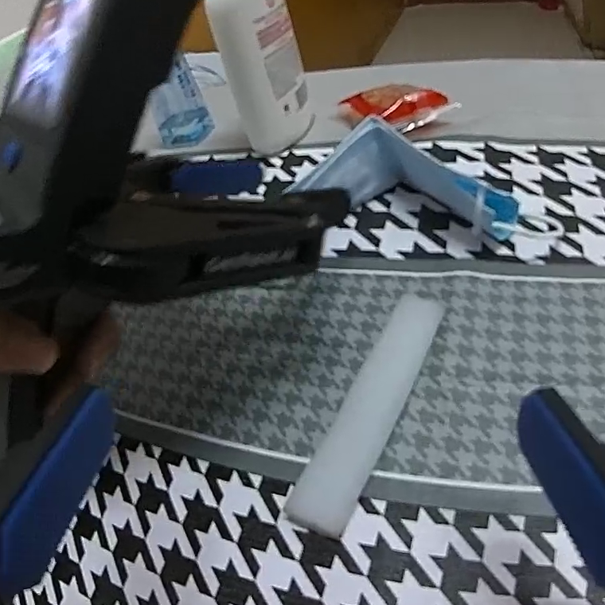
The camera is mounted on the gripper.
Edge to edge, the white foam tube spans 21 millimeters.
